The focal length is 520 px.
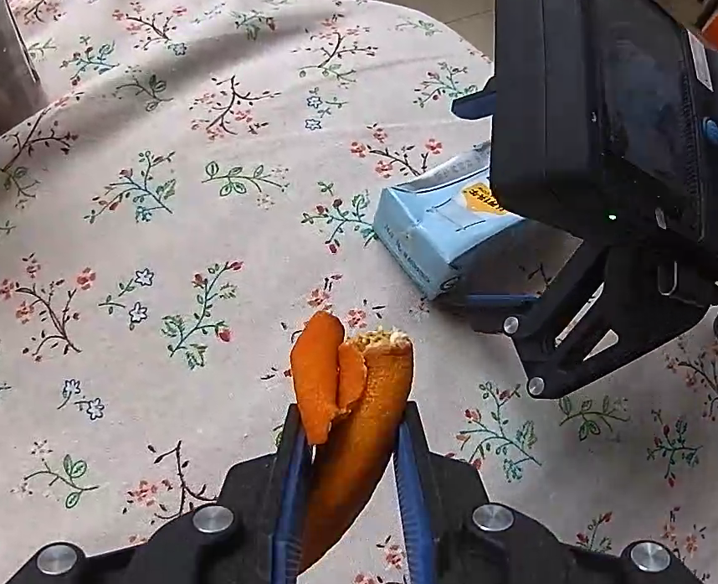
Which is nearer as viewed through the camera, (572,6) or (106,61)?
(572,6)

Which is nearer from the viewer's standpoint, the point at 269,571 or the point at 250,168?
the point at 269,571

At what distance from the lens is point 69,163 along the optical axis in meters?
0.24

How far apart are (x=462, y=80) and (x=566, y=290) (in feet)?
0.64

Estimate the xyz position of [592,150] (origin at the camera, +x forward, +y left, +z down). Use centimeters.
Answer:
(9.4, -4.7, -2.8)

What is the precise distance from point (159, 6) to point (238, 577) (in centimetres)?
36.4

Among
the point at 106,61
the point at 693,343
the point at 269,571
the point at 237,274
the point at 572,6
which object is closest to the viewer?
the point at 269,571

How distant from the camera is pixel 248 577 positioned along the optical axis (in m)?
0.07

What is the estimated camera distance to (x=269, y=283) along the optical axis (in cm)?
23.3

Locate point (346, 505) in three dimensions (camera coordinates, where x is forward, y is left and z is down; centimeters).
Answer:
(10.9, 0.3, 4.8)

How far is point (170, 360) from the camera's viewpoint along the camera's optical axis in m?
0.21

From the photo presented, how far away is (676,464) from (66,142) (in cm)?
37.1

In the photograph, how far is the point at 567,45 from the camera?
0.10 m

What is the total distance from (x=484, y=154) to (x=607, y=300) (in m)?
0.12

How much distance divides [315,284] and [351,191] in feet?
0.19

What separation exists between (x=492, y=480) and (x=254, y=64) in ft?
0.89

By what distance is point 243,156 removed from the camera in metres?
0.26

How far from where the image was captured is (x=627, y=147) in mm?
98

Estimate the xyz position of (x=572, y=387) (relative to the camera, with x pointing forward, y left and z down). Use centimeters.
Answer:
(17.9, -8.0, 3.5)

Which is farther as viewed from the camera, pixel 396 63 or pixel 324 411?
pixel 396 63

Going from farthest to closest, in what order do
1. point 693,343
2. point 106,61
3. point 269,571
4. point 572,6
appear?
point 106,61
point 693,343
point 572,6
point 269,571

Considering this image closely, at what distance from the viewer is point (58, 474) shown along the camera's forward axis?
0.588 feet

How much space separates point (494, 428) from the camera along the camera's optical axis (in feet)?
0.72
